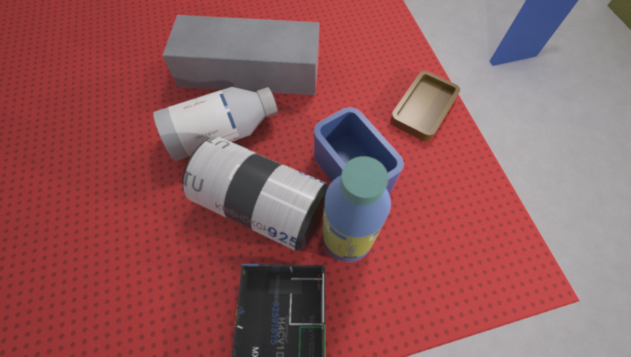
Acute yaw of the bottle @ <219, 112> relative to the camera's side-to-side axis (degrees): 24°
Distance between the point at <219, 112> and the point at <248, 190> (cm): 9.9 cm
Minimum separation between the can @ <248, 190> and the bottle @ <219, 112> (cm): 0.8 cm
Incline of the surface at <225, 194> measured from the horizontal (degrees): 42°
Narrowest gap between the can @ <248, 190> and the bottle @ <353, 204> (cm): 0.5 cm
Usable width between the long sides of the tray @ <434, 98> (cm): 4.2 cm
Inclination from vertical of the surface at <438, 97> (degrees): 90°
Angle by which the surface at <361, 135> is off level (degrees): 90°
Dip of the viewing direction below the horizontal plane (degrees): 63°
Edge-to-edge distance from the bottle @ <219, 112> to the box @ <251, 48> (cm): 2.0 cm
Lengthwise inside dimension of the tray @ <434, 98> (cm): 7.4 cm
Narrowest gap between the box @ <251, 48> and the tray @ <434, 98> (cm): 9.4 cm
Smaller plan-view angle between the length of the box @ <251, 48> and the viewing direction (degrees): 87°
